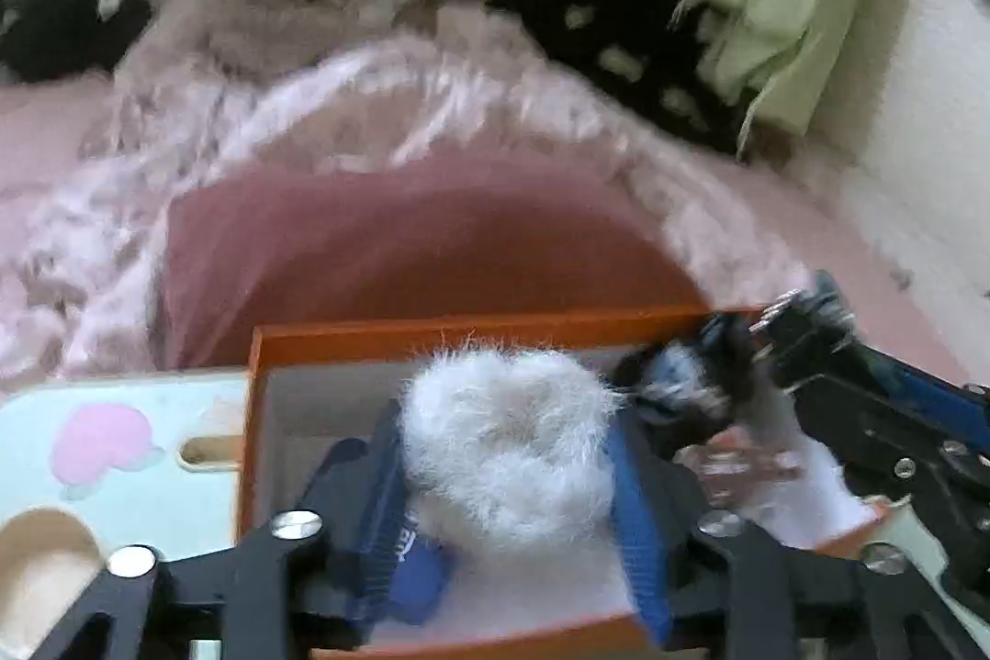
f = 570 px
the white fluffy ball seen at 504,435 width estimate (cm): 3.9
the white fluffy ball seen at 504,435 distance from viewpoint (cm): 10.6
